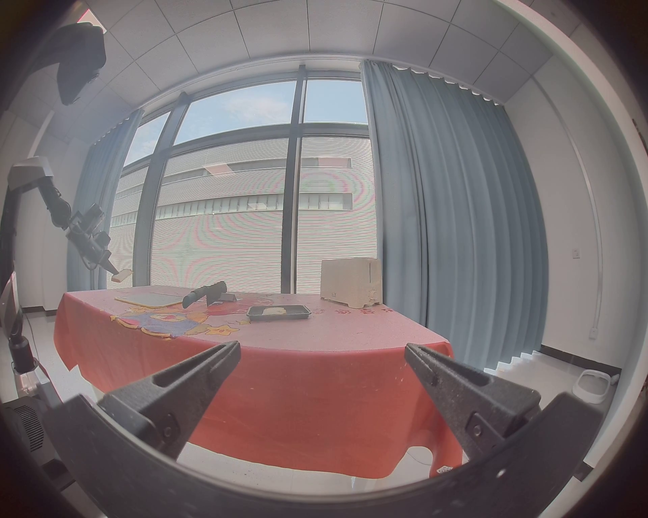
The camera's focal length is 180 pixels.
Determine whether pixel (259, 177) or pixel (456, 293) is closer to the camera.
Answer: That would be pixel (456, 293).
